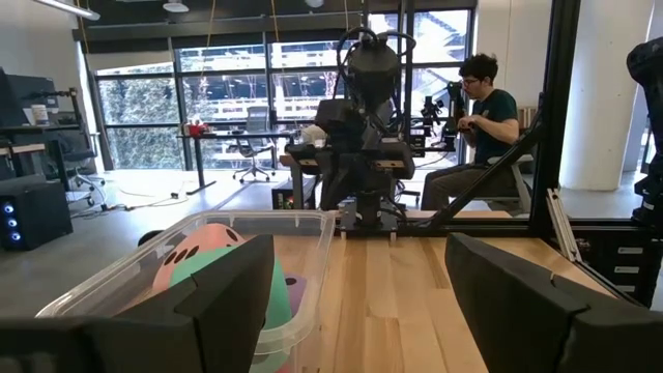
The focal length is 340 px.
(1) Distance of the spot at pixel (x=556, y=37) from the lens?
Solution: 617 millimetres
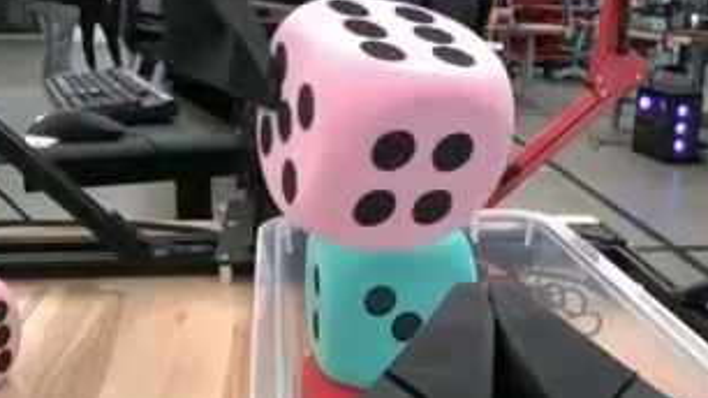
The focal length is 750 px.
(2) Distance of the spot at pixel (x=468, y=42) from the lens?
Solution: 298 millimetres
